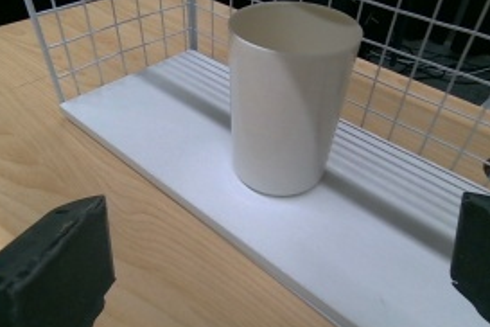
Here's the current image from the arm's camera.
**Question:** Could a parallel gripper set to 10 centimetres close around the plain cream-white cup?
**Answer:** Yes

**Question:** I'm curious how long the plain cream-white cup is. Measure in centimetres. Reply in plain English.
**Answer:** Tip to tip, the plain cream-white cup measures about 11.8 centimetres.

